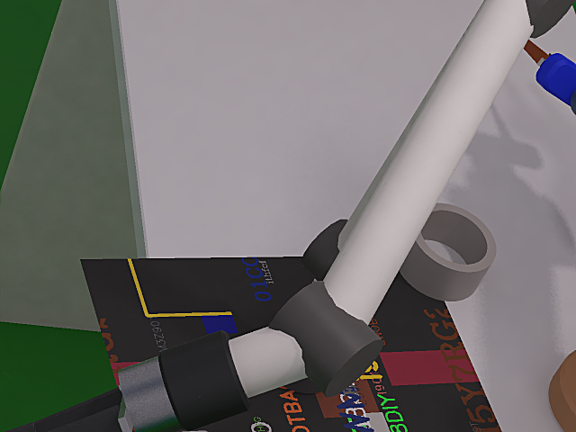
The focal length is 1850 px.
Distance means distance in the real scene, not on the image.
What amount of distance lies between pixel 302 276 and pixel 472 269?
178mm

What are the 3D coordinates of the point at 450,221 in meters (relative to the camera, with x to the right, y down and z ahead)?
(0.174, 0.006, 1.984)

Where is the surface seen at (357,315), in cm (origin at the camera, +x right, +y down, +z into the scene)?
(5.3, 7.5, 140.0)

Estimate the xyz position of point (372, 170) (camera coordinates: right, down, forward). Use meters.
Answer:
(0.093, -0.050, 2.051)

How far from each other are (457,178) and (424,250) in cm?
19.7

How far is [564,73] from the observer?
200.0 centimetres

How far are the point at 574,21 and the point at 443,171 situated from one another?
38.98 inches

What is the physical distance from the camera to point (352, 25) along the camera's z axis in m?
2.22

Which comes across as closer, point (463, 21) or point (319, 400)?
point (319, 400)

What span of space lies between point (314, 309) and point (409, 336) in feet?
1.70

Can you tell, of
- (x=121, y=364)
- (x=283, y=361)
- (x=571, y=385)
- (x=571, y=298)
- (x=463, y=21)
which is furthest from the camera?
(x=463, y=21)

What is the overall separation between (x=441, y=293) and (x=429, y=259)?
46 millimetres

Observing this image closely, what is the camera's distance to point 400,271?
195.3 centimetres

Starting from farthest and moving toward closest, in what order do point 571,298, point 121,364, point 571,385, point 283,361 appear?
point 571,298, point 571,385, point 121,364, point 283,361

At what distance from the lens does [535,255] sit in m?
2.04

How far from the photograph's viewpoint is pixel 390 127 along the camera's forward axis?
2.11 meters

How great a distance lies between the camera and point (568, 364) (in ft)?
6.21

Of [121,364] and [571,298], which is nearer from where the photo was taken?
[121,364]

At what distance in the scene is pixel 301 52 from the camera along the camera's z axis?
2153mm

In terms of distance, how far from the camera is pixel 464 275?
1920 millimetres

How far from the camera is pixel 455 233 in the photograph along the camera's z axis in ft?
6.54

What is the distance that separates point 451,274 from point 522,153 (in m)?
0.30
